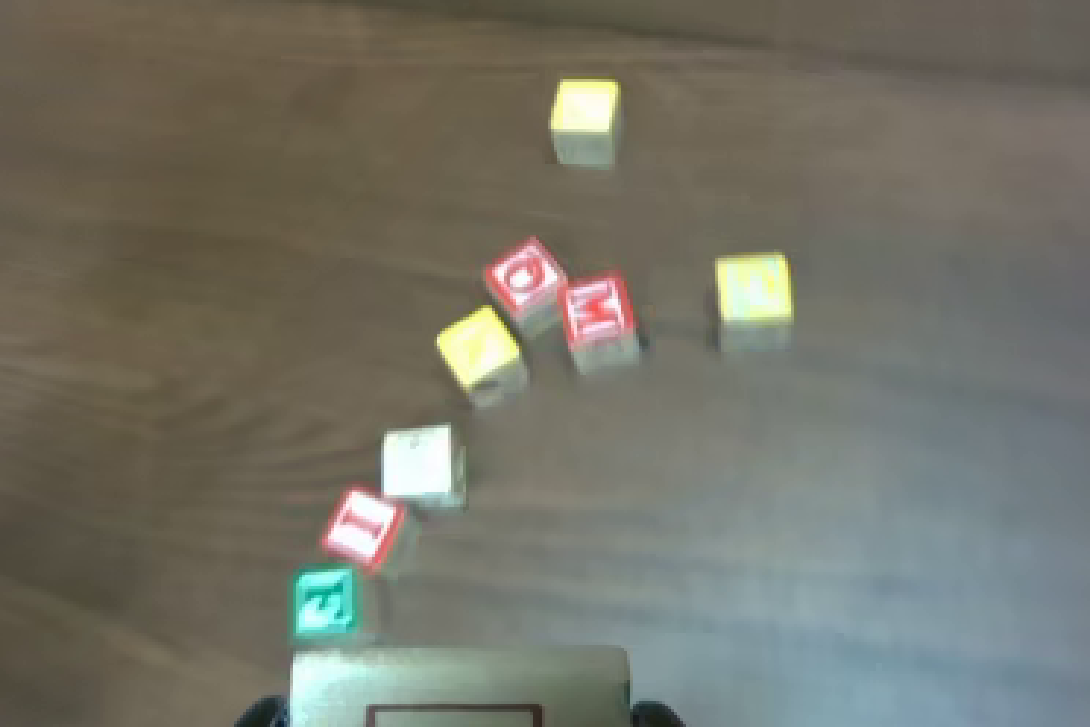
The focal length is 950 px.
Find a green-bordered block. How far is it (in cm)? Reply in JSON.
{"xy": [335, 605], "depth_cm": 39.8}
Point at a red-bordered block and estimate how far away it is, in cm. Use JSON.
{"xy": [523, 277], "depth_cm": 43.6}
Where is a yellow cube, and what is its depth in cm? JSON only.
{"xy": [479, 347], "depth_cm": 42.7}
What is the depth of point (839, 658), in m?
0.372
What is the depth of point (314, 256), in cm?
50.6
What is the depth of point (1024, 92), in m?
0.444
